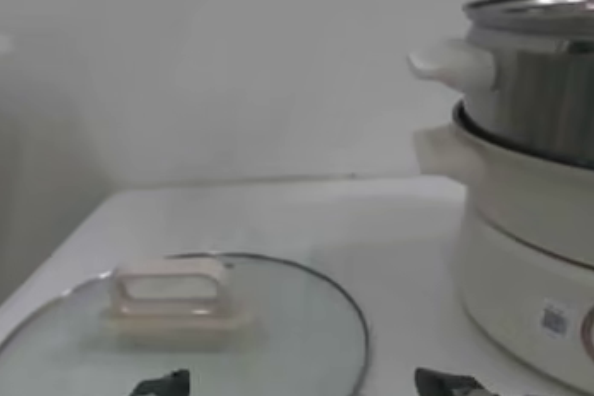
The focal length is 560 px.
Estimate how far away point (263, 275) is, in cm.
51.5
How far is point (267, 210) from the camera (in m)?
0.659
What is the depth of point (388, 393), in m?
0.366
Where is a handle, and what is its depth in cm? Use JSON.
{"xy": [453, 62], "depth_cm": 34.0}
